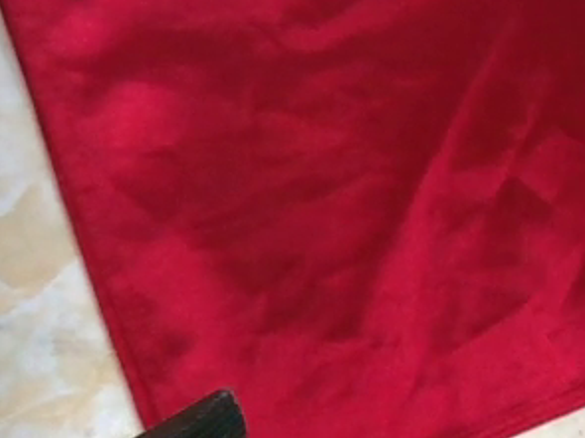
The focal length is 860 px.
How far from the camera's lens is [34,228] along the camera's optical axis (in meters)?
0.30

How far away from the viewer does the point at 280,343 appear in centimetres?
31.9

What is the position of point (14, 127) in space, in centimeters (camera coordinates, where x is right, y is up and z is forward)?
(-8.4, 2.8, 30.2)

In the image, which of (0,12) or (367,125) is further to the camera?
(367,125)

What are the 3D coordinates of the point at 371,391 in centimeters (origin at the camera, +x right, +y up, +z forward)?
(3.1, -6.6, 32.7)

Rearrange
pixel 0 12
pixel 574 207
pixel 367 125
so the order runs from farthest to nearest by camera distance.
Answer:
pixel 574 207 → pixel 367 125 → pixel 0 12

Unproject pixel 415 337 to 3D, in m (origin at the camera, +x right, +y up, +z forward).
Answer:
(0.048, -0.046, 0.333)

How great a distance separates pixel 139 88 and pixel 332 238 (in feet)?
0.27

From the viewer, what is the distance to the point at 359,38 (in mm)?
336

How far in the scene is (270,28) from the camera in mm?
327

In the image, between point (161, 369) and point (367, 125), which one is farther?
point (367, 125)

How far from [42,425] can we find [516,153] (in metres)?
0.20

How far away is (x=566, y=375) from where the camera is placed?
35.1 cm

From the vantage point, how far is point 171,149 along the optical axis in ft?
1.03

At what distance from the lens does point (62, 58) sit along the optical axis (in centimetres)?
30.7

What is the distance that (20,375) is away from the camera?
0.30m

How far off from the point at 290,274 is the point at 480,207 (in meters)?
0.08

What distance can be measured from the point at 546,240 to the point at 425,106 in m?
0.08

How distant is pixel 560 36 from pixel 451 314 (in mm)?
129

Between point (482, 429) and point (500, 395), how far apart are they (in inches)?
0.62

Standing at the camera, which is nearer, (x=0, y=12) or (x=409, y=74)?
(x=0, y=12)

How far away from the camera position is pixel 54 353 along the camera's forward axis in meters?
0.30

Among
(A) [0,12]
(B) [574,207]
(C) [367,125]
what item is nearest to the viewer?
(A) [0,12]
